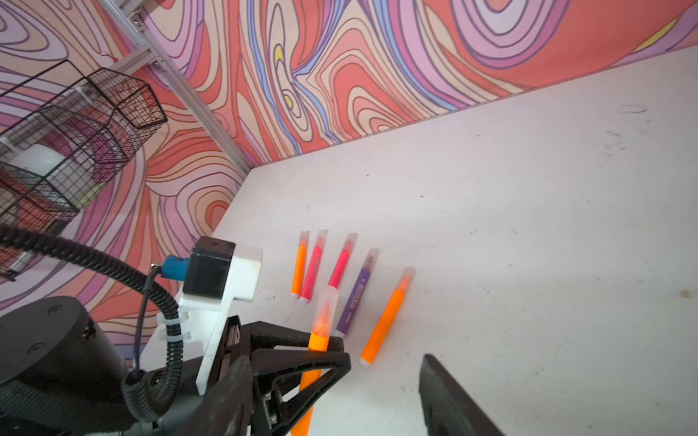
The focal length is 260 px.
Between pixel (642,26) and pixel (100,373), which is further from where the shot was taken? pixel (642,26)
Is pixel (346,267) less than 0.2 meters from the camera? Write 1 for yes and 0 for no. 0
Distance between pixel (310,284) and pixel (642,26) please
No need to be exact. about 0.67 meters
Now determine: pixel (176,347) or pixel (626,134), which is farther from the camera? pixel (626,134)
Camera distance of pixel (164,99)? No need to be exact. about 0.67 meters
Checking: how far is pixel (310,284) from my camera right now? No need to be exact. about 0.44 meters
